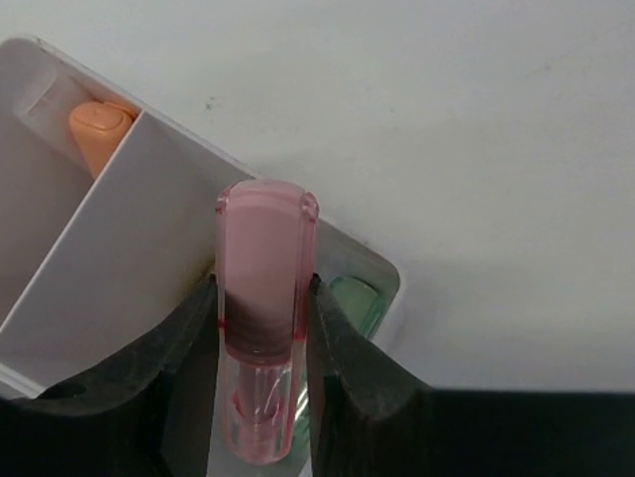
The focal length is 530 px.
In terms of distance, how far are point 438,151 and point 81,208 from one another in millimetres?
178

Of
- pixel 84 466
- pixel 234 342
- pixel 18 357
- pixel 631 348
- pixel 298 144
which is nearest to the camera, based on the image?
pixel 84 466

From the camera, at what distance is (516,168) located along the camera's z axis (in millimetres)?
265

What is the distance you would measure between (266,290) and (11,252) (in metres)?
0.119

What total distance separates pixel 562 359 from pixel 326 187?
0.135 meters

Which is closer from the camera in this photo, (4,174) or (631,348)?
(4,174)

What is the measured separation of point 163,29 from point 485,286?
0.815ft

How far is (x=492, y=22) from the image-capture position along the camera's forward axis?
292 millimetres

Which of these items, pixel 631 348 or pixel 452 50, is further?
pixel 452 50

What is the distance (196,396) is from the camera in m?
0.101

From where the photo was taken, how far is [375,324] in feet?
0.613

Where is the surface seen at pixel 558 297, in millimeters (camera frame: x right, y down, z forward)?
(107, 26, 244)

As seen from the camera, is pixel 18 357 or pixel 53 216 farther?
pixel 53 216

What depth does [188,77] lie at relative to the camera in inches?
12.41

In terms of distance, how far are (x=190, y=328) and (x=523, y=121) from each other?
22.4 cm

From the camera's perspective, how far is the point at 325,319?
0.113m

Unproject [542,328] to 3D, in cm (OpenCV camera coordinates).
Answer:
(9.9, 4.0, 24.1)

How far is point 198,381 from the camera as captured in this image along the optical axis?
102 mm

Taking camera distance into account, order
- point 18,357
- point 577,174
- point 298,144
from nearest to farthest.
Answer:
point 18,357 < point 577,174 < point 298,144

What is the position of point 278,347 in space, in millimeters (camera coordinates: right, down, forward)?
(-11, 30, 145)

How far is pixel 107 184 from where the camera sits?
6.73 inches

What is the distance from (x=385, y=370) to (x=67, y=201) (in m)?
0.169

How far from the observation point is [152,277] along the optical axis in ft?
0.693
